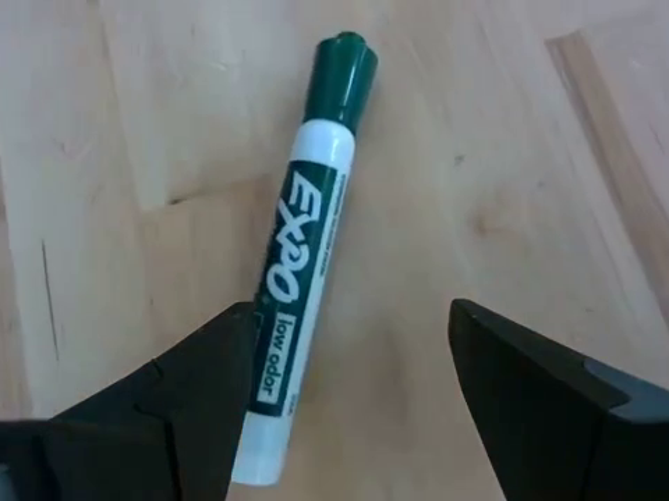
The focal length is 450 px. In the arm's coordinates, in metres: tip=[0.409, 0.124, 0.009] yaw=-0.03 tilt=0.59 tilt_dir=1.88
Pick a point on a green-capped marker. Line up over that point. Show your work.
Green-capped marker: at (291, 265)
Where the gripper would land: (367, 324)
Offset right in the picture ≈ -0.016 m
Offset up in the picture ≈ 0.015 m
Picture right, in the arm's axes = (cos(yaw), sin(yaw)) = (cos(-0.03), sin(-0.03)) = (1.000, -0.030)
Picture up, in the arm's axes = (-sin(yaw), cos(yaw)) = (0.030, 1.000)
Move = offset right · picture right + offset up · picture up = -0.016 · (1.000, -0.030) + 0.015 · (0.030, 1.000) = (-0.016, 0.015) m
New position = tip + move = (0.409, 0.124) + (-0.016, 0.015) = (0.393, 0.139) m
Length of the move = √((-0.016)² + 0.015²) = 0.022 m
Lined up before the move (within 0.02 m)? 0.022 ≥ 0.02, so no
